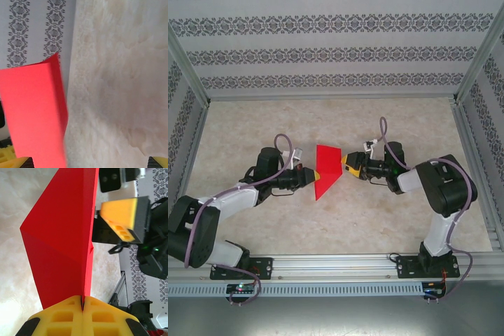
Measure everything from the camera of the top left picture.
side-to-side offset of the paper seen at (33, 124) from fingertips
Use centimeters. Should be 4.1 cm left.
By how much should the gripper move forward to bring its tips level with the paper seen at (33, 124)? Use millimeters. About 36 mm along the axis.
